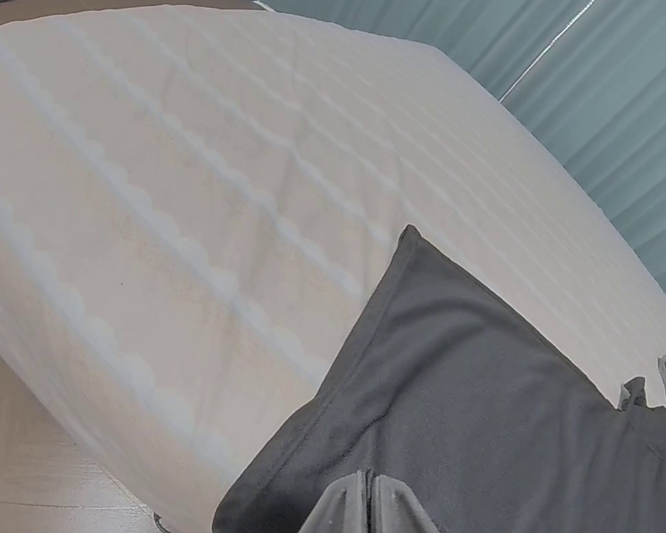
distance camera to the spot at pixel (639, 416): 364 mm
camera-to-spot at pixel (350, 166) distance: 378 mm
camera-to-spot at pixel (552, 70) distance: 1270 mm
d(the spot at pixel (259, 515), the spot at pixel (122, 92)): 346 mm
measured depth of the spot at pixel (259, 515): 155 mm
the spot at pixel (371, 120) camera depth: 479 mm
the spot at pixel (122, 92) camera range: 280 mm
